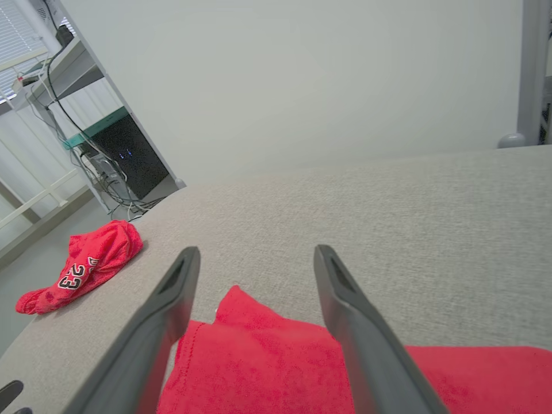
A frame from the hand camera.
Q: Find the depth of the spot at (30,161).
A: about 240.2 cm
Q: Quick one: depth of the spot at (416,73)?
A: about 53.7 cm
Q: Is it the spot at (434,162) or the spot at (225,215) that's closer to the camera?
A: the spot at (434,162)
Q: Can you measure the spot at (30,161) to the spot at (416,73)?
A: about 310.6 cm
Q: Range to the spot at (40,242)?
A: about 236.7 cm
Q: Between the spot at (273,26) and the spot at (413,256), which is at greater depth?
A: the spot at (273,26)
